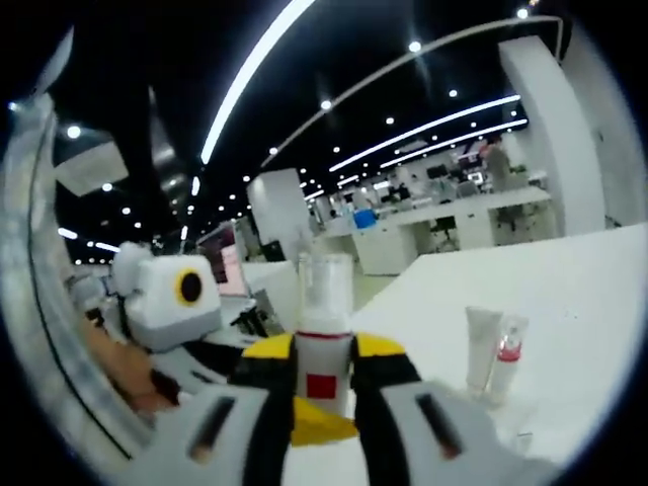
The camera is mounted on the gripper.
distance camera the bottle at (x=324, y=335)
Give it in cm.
The depth is 9.3 cm.
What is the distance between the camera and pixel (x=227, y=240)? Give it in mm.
That's 588 mm.
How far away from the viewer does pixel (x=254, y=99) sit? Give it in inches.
89.8 in from the camera.
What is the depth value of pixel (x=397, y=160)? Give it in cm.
547.0 cm or so.
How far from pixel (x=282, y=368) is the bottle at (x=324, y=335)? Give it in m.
Estimated: 0.027 m.
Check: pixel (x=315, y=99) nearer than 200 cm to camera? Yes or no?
No.
